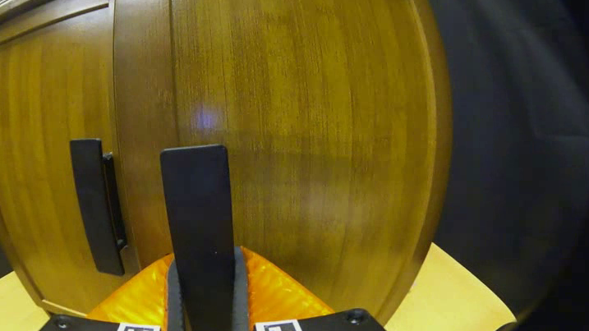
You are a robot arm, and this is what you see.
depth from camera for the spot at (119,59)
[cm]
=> 12.7
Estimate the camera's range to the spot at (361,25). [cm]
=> 17.0
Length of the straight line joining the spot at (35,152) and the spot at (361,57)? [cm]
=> 32.3
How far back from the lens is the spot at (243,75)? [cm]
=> 15.5
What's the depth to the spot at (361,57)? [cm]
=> 17.7
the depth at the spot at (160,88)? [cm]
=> 13.9
